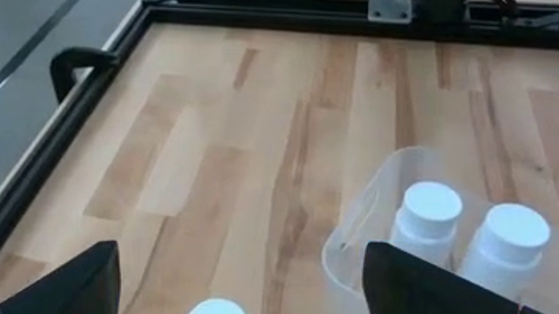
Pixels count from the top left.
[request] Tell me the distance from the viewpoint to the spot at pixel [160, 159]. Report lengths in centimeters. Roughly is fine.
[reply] approximately 50 centimeters
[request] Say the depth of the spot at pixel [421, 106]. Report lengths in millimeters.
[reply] approximately 578 millimeters
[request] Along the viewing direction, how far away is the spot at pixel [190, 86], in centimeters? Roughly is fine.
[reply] approximately 60 centimeters
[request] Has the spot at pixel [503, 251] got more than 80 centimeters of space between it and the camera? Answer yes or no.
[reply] no
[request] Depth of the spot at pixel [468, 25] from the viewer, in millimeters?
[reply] approximately 666 millimeters
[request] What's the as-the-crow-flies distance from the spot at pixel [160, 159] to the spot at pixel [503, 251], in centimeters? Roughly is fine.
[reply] approximately 31 centimeters
